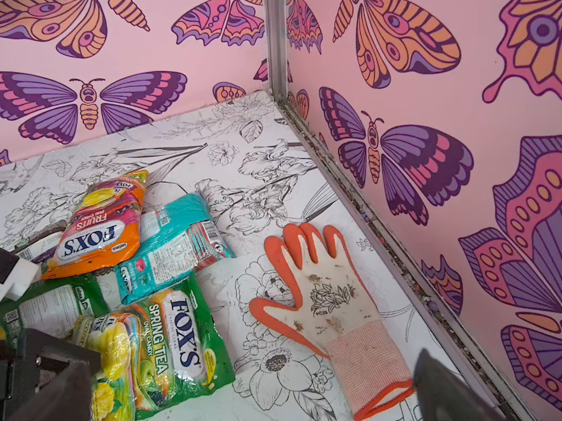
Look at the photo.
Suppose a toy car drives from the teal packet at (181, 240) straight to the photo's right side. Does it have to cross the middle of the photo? Yes.
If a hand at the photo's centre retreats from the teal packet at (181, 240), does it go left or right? Right.
